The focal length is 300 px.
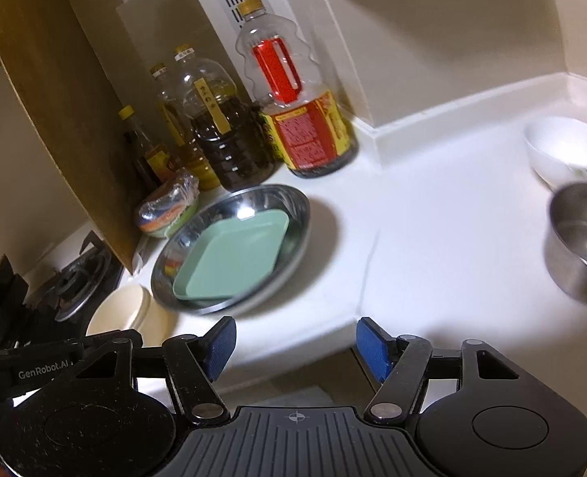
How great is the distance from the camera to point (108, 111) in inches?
21.51

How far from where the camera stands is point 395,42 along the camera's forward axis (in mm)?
323

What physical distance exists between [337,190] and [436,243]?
176 mm

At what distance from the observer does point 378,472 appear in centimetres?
3.8

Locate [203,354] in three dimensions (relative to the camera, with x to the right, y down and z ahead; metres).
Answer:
(-0.030, 0.038, 0.093)

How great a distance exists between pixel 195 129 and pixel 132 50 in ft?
1.07

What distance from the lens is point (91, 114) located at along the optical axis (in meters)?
0.47

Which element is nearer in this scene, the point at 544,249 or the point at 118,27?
the point at 544,249

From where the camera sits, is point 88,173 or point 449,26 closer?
point 449,26

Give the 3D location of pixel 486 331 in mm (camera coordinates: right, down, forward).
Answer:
(152, 71, 195)

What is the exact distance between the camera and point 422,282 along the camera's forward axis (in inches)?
10.13

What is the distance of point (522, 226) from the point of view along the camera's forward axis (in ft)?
0.81

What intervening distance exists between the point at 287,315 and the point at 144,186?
520 millimetres

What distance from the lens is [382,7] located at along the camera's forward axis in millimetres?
292

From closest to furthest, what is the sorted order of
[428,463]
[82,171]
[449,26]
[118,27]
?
[428,463] < [449,26] < [82,171] < [118,27]

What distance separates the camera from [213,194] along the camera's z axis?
1.958 ft

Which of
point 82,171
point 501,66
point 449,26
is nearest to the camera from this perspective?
point 449,26

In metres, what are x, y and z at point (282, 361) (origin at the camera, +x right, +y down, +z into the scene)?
(-0.011, 0.117, 0.275)

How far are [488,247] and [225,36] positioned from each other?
0.55 meters

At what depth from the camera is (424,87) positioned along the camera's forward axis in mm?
363

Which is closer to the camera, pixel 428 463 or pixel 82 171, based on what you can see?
pixel 428 463

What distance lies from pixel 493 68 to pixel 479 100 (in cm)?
6.9

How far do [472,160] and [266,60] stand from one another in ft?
1.01
